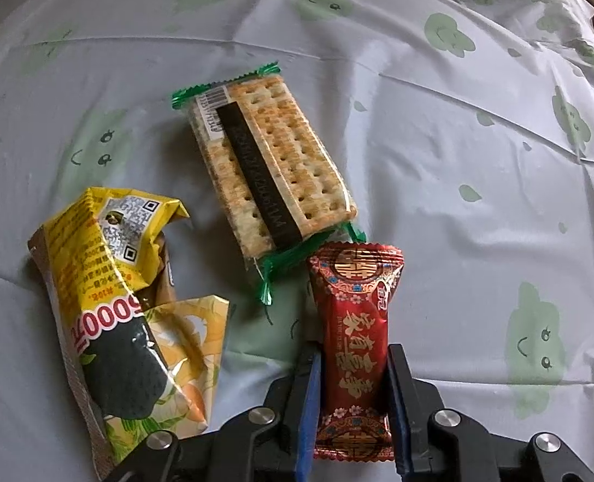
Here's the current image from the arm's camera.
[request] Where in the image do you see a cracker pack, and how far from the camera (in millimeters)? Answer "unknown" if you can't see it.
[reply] (271,161), 132 millimetres
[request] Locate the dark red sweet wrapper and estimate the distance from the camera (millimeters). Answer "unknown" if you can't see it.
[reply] (355,336), 107 millimetres
